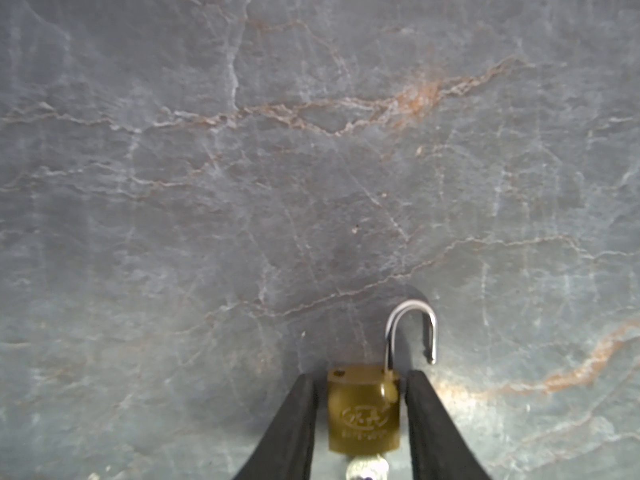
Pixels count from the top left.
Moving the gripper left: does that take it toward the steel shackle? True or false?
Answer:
false
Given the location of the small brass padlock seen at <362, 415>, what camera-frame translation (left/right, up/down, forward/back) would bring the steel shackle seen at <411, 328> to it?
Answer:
left 1.8 centimetres, down 2.4 centimetres, back 0.9 centimetres
